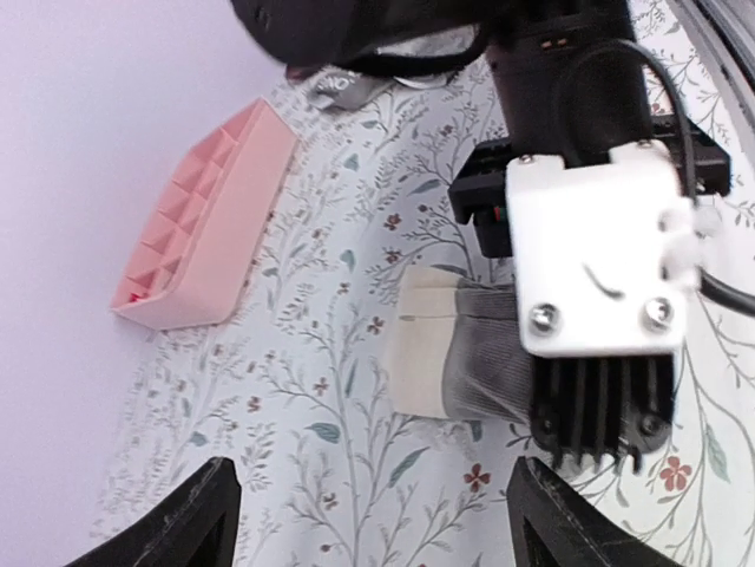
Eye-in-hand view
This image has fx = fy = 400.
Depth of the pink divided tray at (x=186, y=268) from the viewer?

Approximately 36.2 cm

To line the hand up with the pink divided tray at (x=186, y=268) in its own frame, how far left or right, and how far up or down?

18.3 cm left, 6.1 cm down

